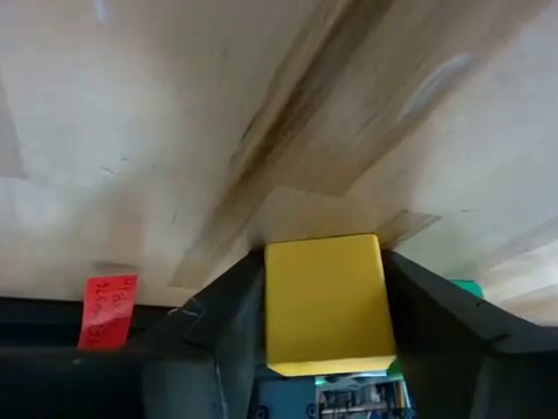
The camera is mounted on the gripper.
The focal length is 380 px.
The z-distance from the camera to the surface at x=362, y=71 is 2.3 inches.
The z-distance from the camera to the red tag at pixel x=107, y=311 is 4.8 inches.
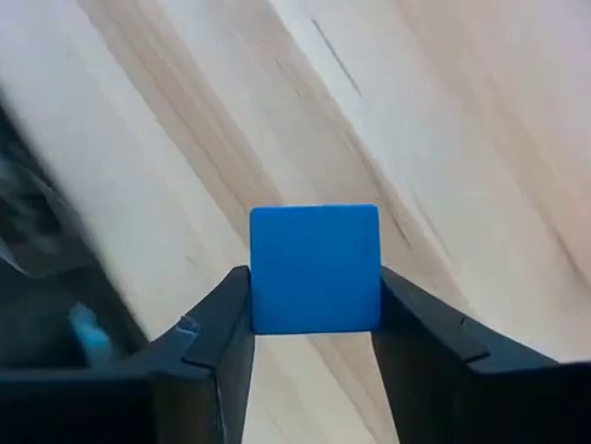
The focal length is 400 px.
The z-distance from the camera to the blue block at pixel x=313, y=268 is 3.9 inches.
The z-distance from the camera to the surface at x=434, y=360 is 2.8 inches.
